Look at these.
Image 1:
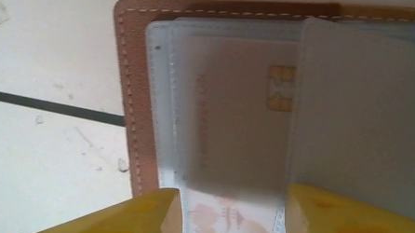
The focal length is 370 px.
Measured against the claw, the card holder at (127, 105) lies left.
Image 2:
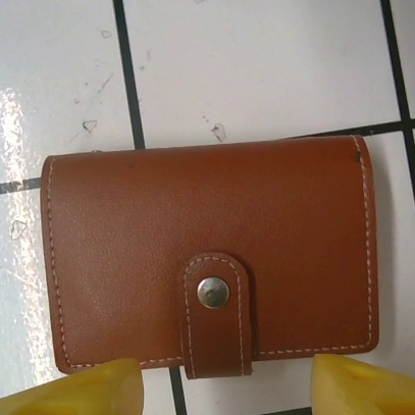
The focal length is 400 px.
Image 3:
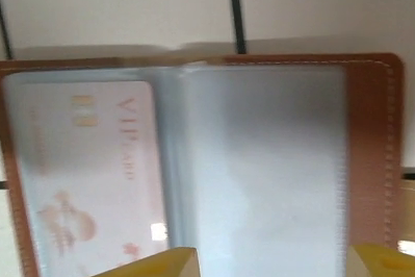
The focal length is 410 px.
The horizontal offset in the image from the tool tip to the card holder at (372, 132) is 1.3 inches to the right.
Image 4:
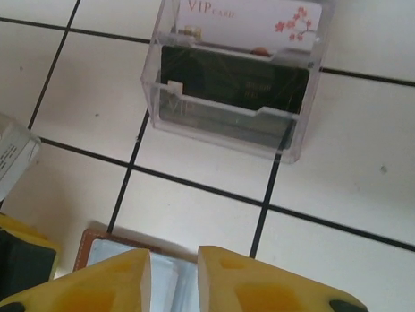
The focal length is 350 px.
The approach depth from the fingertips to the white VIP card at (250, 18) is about 6.1 inches.
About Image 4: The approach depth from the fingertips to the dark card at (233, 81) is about 5.6 inches.
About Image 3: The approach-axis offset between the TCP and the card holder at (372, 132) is 1.8 inches.
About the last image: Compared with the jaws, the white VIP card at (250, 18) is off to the right.
